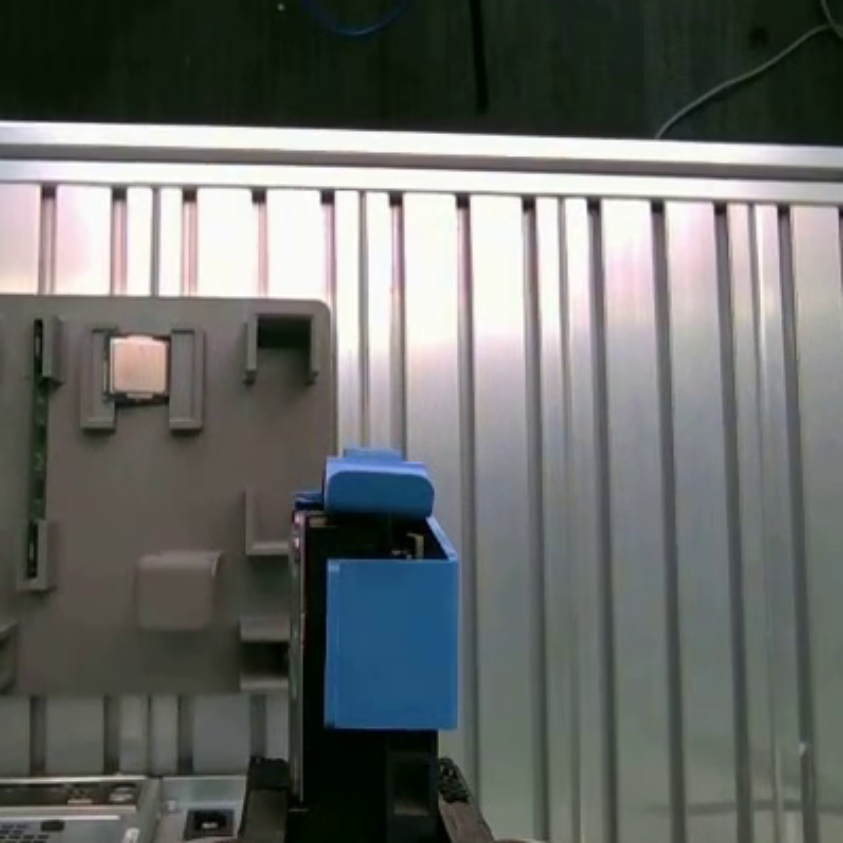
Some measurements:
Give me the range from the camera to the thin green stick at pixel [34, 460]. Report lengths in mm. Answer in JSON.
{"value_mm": 447}
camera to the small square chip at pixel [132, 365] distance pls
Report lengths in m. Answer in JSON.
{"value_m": 0.450}
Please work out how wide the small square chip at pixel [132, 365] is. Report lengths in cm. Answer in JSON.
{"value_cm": 3.1}
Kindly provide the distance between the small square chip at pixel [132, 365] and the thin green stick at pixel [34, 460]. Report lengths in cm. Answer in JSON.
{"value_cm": 7.3}
